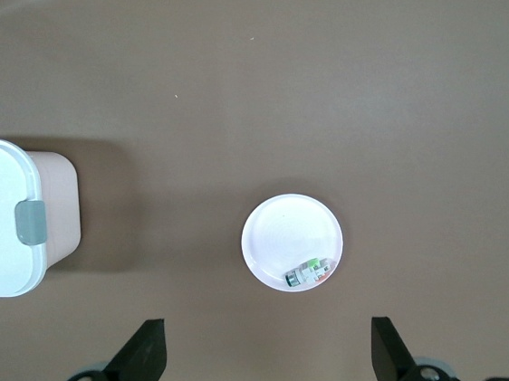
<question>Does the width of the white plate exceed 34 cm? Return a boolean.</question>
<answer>False</answer>
